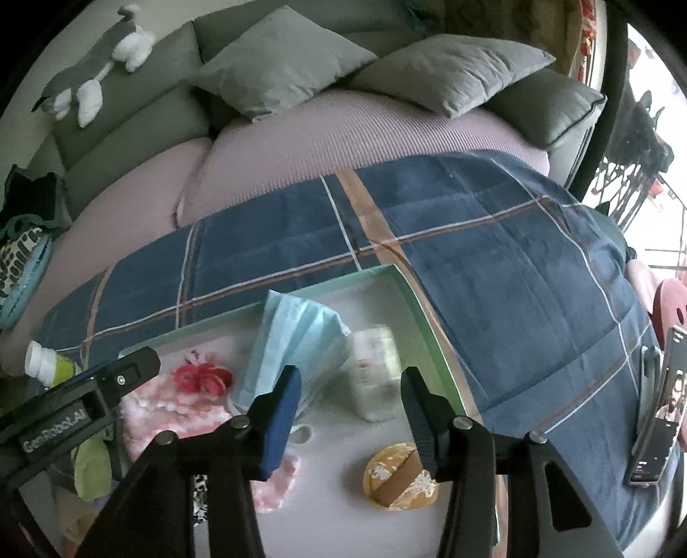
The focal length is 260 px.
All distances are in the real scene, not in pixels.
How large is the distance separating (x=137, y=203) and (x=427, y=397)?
68.7cm

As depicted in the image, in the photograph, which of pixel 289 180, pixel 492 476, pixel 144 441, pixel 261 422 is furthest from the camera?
pixel 289 180

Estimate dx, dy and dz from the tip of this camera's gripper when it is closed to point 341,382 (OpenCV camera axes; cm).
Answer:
(-0.6, 2.3, 6.3)

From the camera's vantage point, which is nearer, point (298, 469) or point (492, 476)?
point (492, 476)

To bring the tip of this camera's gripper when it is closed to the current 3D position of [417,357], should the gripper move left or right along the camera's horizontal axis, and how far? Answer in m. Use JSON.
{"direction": "right", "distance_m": 0.050}

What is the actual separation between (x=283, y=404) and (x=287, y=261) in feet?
0.630

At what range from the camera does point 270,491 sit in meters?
0.150

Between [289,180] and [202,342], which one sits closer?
[202,342]

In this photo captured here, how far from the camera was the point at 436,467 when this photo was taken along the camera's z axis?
6.2cm

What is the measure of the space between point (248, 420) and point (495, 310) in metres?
0.203

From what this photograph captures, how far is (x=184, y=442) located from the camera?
6.5cm

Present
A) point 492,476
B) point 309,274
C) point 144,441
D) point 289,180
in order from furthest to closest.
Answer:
point 289,180 > point 309,274 > point 144,441 > point 492,476

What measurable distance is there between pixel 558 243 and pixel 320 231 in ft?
0.873

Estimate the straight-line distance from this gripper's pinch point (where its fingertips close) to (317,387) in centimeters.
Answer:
6.0

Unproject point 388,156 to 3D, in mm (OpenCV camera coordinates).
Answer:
(64, -229, 364)

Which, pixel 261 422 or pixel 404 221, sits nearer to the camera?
pixel 261 422

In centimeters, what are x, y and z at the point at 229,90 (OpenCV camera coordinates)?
(-31.4, -56.4, 47.9)

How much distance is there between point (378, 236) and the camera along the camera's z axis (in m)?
0.260

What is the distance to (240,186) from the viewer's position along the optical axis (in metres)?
0.375

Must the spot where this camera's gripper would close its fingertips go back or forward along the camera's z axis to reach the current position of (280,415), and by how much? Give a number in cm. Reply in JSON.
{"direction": "back", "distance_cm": 4.5}

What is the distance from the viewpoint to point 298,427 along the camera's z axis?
0.173 meters

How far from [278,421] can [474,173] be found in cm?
35.6

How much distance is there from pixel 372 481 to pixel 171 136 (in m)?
1.018

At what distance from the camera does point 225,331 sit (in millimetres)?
215

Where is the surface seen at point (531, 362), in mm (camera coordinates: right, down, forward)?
(149, 49, 173)

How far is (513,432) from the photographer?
0.498ft

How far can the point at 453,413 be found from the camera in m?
0.078
